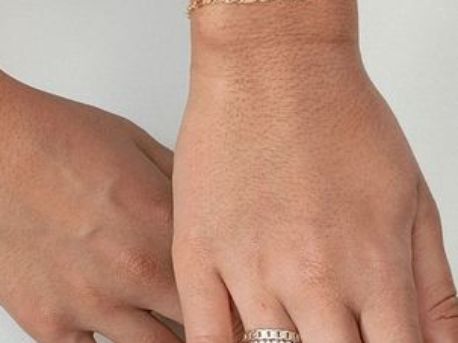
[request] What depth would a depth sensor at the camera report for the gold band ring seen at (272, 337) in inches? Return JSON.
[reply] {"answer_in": 21.5}
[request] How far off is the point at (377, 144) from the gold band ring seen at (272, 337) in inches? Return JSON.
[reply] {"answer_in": 2.6}
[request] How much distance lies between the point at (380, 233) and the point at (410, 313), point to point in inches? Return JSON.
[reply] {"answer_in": 1.0}
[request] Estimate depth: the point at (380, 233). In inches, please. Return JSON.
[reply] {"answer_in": 21.5}
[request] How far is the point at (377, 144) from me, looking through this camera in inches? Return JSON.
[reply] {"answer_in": 21.8}
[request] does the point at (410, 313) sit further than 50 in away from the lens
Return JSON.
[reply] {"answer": false}
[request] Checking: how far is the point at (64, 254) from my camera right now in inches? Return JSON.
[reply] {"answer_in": 23.8}
